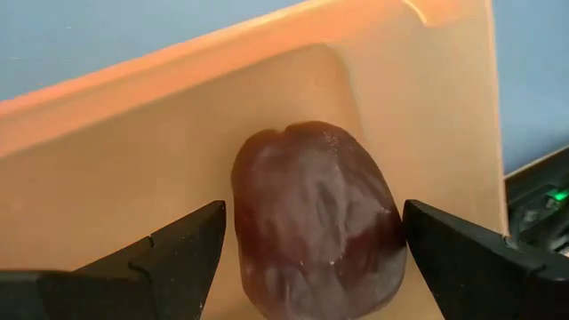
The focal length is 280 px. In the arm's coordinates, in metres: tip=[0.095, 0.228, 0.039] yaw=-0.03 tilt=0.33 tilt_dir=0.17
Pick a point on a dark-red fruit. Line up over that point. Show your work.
Dark-red fruit: pixel (316, 223)
Where the gripper would land: (313, 208)
Error right in the image ≈ -0.006 m
Error up in the image ≈ 0.003 m
Image right, in the arm's axes = (cos(yaw), sin(yaw)) = (cos(-0.03), sin(-0.03)) = (1.000, -0.030)
Image up, in the arm's axes = (-sin(yaw), cos(yaw)) = (0.030, 1.000)
Move = error right × image right + error up × image up = -0.006 × (1.000, -0.030) + 0.003 × (0.030, 1.000) = (-0.006, 0.003) m
Target = tip + move = (0.095, 0.228) + (-0.006, 0.003) = (0.089, 0.231) m
Distance to move = √((-0.006)² + 0.003²) = 0.007 m
Lined up already (within 0.02 m)? 0.007 < 0.02, so yes
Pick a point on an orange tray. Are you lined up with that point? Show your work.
Orange tray: pixel (134, 169)
Where the gripper would land: (313, 208)
Error right in the image ≈ -0.070 m
Error up in the image ≈ 0.007 m
Image right, in the arm's axes = (cos(yaw), sin(yaw)) = (cos(-0.03), sin(-0.03)) = (1.000, -0.030)
Image up, in the arm's axes = (-sin(yaw), cos(yaw)) = (0.030, 1.000)
Move = error right × image right + error up × image up = -0.070 × (1.000, -0.030) + 0.007 × (0.030, 1.000) = (-0.070, 0.009) m
Target = tip + move = (0.095, 0.228) + (-0.070, 0.009) = (0.025, 0.237) m
Distance to move = √((-0.070)² + 0.009²) = 0.071 m
Lined up (within 0.02 m)? 0.071 ≥ 0.02, so no
